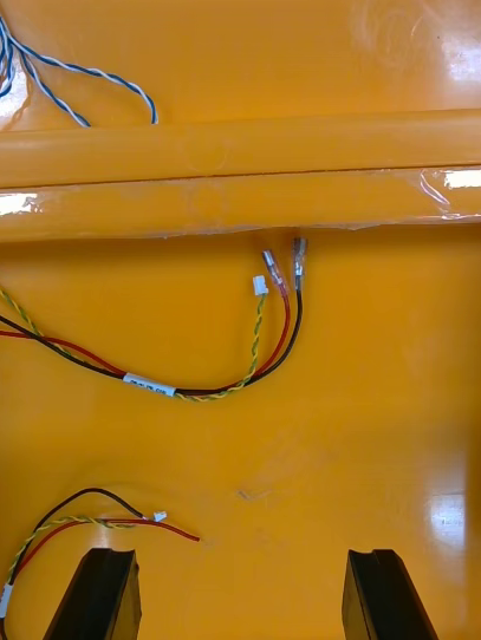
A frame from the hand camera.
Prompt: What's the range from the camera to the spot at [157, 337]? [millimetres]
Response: Approx. 213 millimeters.

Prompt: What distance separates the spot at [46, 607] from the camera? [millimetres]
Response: Approx. 247 millimeters.

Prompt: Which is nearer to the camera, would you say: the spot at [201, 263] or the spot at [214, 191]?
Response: The spot at [214, 191].

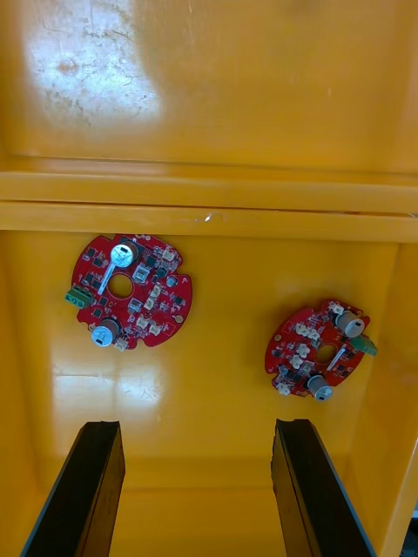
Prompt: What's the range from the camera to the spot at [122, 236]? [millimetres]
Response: Approx. 244 millimeters.

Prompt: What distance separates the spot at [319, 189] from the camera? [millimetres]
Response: Approx. 183 millimeters.

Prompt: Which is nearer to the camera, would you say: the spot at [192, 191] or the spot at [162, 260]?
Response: The spot at [192, 191].

